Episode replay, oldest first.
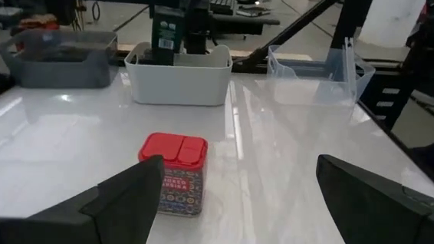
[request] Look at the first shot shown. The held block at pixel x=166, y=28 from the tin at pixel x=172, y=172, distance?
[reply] 325 mm
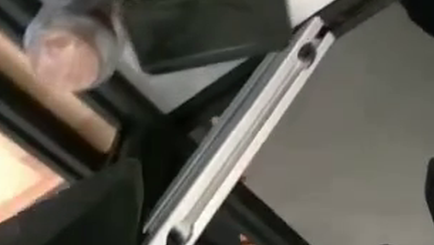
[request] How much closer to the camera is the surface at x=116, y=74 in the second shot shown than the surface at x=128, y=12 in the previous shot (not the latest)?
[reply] 3350 mm
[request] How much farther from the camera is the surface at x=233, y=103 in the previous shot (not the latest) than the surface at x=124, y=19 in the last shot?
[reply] 340 mm
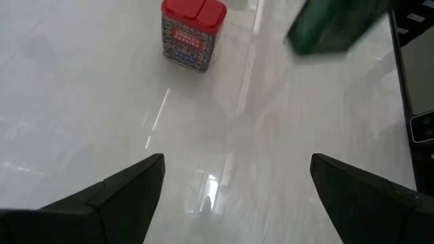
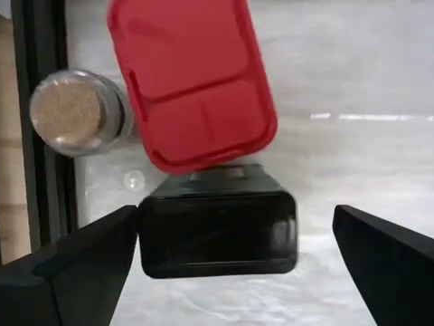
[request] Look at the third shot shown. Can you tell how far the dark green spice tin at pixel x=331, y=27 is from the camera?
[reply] 145 mm
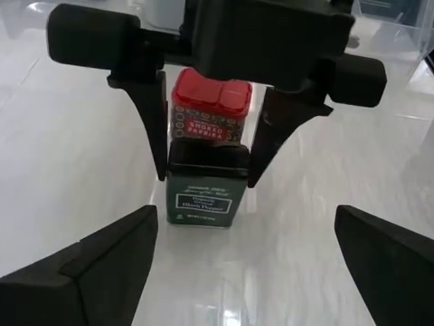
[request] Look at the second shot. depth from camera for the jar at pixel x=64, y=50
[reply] 192 mm
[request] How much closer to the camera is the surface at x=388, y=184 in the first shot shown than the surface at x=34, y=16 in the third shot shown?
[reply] 204 mm
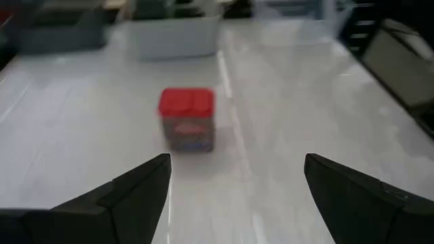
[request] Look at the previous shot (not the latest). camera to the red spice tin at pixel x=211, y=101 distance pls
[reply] 237 mm
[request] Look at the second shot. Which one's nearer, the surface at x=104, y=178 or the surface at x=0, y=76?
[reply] the surface at x=104, y=178
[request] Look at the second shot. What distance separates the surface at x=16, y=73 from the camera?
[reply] 268 mm
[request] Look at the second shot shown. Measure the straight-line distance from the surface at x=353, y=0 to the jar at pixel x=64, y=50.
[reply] 144 mm
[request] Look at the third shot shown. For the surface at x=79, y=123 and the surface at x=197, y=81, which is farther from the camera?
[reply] the surface at x=197, y=81
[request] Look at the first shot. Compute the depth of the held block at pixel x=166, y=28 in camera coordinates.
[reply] 468 mm
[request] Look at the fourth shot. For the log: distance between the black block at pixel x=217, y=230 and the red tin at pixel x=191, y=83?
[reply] 52 mm
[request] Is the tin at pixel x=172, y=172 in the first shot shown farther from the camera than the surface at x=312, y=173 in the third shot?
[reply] yep
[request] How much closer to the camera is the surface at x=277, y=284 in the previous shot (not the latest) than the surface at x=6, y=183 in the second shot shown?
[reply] 91 mm
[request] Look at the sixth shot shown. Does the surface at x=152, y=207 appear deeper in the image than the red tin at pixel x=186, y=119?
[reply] nope
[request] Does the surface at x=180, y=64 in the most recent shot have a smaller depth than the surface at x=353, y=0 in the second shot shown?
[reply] nope
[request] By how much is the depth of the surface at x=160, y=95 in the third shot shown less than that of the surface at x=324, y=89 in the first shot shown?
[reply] 217 mm
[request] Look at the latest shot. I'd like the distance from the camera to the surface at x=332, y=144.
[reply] 317 mm
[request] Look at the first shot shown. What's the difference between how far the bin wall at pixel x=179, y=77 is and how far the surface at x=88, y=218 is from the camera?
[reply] 377 mm
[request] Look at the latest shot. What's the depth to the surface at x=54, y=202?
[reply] 256 mm
